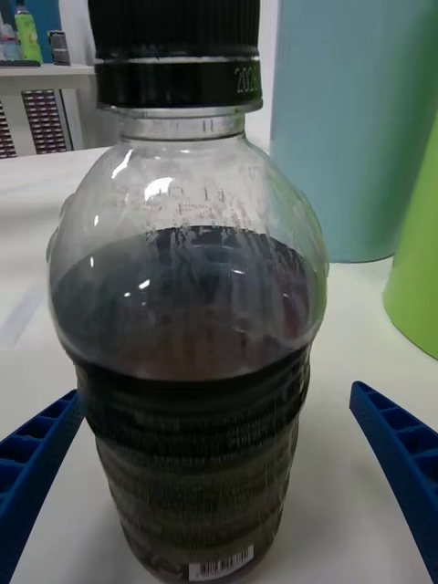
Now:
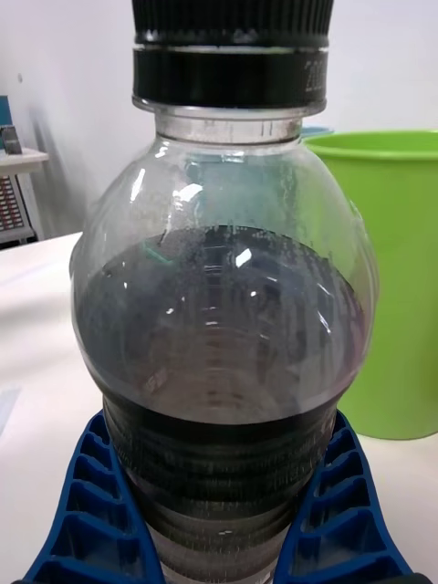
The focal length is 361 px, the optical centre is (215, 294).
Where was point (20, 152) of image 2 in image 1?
[68, 64]
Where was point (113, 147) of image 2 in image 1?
hidden
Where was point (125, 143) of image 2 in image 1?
hidden
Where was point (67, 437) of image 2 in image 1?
hidden
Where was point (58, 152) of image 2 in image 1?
hidden
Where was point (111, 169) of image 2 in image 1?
hidden
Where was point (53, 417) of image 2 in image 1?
hidden
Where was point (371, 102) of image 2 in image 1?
out of view
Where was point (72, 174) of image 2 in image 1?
hidden
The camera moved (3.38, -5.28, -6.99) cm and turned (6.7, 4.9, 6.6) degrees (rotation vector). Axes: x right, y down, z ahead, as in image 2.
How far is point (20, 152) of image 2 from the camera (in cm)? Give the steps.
Same point in image 1: (68, 64)
Lens distortion: too large to triangulate
Depth ≈ 135.0 cm
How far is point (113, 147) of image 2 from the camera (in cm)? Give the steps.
Same point in image 1: hidden, so can't triangulate
Depth ≈ 113.6 cm
